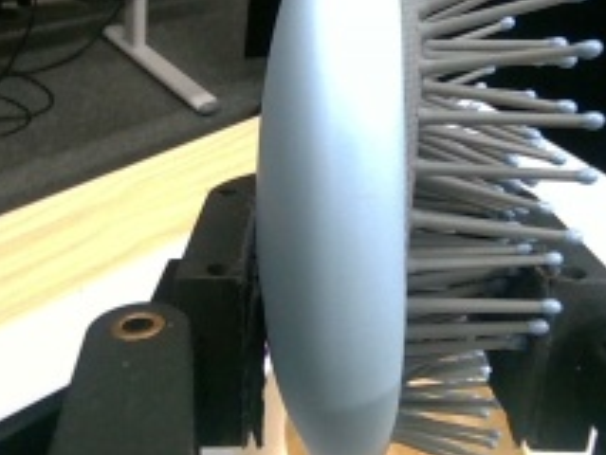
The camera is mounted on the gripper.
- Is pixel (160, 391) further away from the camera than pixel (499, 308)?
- No.
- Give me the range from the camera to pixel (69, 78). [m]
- The camera is 1.65 metres from pixel (69, 78).
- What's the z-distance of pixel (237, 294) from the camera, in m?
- About 0.08 metres.
